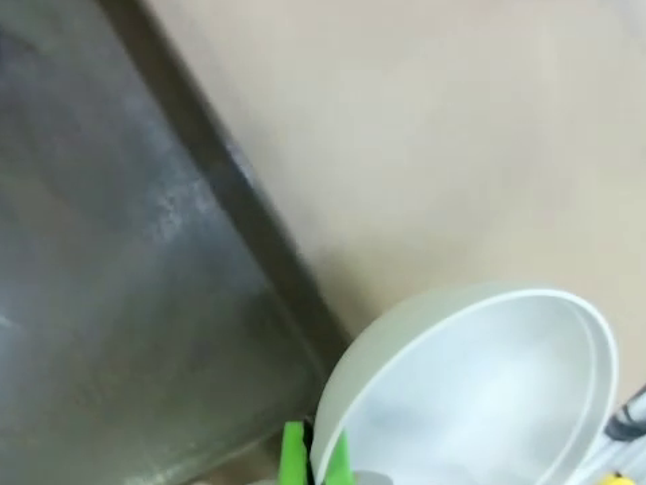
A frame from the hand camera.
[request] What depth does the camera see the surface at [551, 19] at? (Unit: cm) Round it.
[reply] Roughly 23 cm.
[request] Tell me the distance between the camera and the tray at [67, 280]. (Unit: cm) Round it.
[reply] Roughly 20 cm.
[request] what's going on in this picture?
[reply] a gripper is holding a bowl by its rim above a pale surface, next to a metal sink or tray.
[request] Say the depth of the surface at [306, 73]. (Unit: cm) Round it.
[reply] Roughly 21 cm.
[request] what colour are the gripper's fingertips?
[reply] bright green
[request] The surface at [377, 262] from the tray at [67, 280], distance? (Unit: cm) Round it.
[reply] Roughly 15 cm.
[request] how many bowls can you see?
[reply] there's just one bowl.
